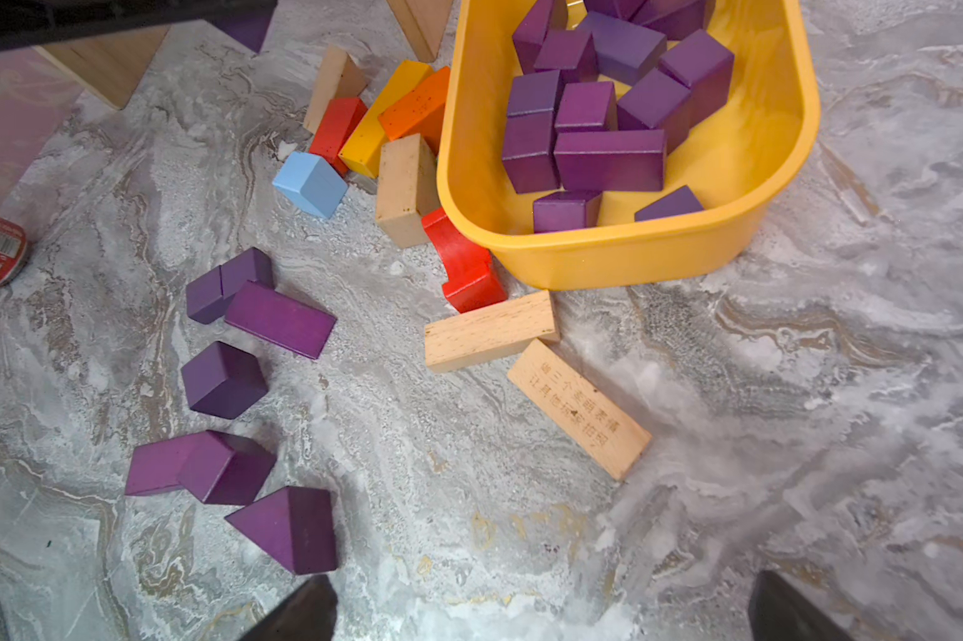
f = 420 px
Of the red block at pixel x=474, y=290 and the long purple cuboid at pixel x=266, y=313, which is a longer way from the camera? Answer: the long purple cuboid
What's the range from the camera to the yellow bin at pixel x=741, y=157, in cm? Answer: about 23.1 cm
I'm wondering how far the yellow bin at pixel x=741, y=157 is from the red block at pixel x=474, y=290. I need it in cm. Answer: about 16.1 cm
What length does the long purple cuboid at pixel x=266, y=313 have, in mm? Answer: about 65 mm
